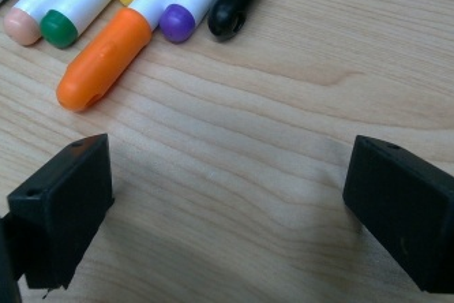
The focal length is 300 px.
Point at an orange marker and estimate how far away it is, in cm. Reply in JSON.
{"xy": [101, 62], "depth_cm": 11.2}
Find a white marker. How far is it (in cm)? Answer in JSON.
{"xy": [186, 12], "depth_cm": 12.6}
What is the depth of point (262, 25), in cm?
14.0
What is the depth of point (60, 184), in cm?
6.3
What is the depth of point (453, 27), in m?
0.139
